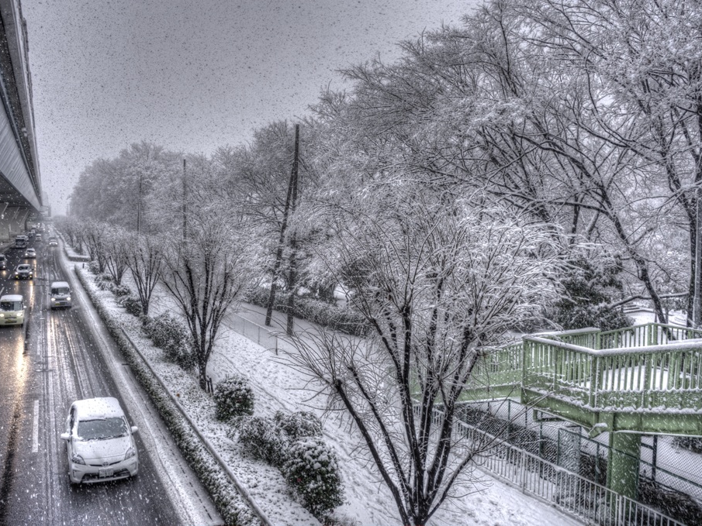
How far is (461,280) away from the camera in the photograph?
298 inches

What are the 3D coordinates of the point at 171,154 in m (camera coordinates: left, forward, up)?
(22.32, 59.18, 13.48)

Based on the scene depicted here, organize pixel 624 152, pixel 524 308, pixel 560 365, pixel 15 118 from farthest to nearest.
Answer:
pixel 15 118, pixel 624 152, pixel 560 365, pixel 524 308

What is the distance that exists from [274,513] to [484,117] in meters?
9.92

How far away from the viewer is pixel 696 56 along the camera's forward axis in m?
8.33

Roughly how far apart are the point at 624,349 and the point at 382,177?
31.4 ft

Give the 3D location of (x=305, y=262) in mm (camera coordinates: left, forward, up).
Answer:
(2211, 23025, 42)

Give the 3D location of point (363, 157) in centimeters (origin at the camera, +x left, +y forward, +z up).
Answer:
(-45, 1729, 383)

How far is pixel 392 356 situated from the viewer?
708cm

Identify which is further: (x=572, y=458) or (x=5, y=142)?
(x=5, y=142)

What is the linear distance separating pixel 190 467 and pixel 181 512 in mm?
1871

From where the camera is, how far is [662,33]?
914 cm

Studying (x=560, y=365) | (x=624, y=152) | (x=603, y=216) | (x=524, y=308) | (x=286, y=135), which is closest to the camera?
(x=524, y=308)

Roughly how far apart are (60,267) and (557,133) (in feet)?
172

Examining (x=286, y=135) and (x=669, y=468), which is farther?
(x=286, y=135)

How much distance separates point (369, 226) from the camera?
9787mm

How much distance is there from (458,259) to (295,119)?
27.3 m

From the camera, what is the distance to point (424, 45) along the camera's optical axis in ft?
55.5

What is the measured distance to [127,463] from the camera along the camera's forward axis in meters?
10.1

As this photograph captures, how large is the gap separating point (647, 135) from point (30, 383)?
20.4 meters

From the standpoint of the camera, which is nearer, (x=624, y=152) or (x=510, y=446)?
(x=510, y=446)

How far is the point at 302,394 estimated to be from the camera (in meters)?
16.1

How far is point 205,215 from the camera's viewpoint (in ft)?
88.8
